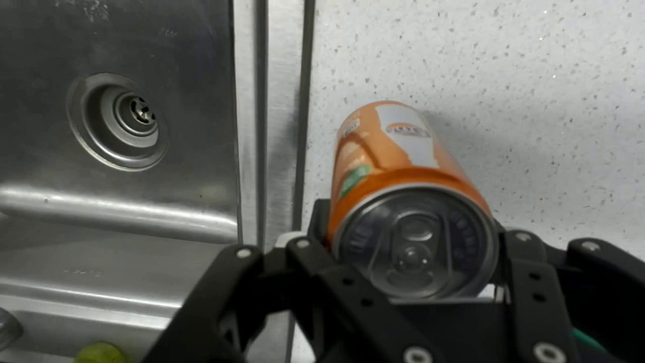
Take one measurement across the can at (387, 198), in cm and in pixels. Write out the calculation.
Actual size: about 5.6 cm
Edges: (331, 193), (488, 209)
Apparent size = sqrt((488 - 331)^2 + (209 - 193)^2) = 158 px
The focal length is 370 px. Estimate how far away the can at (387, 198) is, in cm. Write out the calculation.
Distance = focal length * actual size / apparent size = 370 * 5.6 / 158 = 13.1 cm
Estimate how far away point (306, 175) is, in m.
0.27
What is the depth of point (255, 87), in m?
0.24
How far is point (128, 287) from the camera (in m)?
0.36
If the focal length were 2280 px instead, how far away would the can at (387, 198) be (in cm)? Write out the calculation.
Distance = focal length * actual size / apparent size = 2280 * 5.6 / 158 = 80.8 cm
